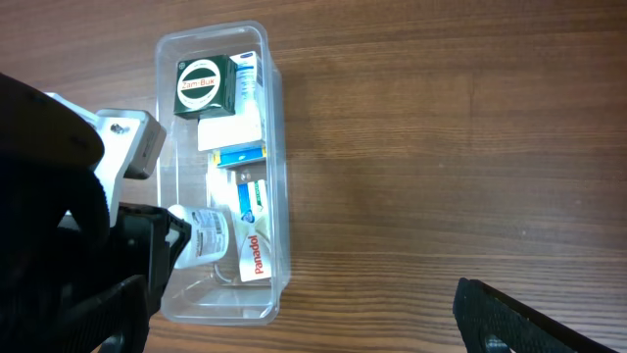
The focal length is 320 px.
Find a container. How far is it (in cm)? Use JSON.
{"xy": [210, 298], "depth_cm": 38.0}
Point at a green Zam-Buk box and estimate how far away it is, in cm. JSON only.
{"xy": [206, 77], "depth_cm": 34.4}
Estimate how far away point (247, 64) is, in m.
0.36
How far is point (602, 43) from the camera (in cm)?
36.7
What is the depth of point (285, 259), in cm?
40.7
